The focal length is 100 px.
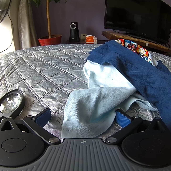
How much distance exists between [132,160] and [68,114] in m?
0.105

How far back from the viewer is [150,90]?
13.9 centimetres

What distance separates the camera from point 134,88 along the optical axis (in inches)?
5.77

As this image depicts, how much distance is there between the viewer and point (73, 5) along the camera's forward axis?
96.4cm

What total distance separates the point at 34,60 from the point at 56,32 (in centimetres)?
104.8

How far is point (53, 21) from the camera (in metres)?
1.068

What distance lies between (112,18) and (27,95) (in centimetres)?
112.1

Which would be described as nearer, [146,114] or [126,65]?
[146,114]

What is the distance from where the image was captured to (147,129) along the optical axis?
0.212 ft

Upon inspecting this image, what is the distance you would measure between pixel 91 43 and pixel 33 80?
3.142 feet

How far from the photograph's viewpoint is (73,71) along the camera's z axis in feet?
0.882

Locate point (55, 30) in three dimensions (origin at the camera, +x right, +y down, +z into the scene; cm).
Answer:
(-40.2, -74.0, 114.2)

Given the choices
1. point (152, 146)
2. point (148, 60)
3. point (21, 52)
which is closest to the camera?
point (152, 146)

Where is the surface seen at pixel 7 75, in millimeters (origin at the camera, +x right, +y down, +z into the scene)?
(-257, -36, 252)

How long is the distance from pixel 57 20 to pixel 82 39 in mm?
444

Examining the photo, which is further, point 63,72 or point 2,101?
point 63,72

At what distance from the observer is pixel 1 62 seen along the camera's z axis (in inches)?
14.00

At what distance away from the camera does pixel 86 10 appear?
3.391 feet

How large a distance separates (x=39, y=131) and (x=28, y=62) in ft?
1.102

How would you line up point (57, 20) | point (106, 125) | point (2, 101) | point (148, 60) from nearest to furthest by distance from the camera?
point (106, 125), point (2, 101), point (148, 60), point (57, 20)

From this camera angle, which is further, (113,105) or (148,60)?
(148,60)

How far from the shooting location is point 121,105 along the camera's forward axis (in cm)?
14.9

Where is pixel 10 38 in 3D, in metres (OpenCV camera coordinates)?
(-0.817, -0.529, 0.760)
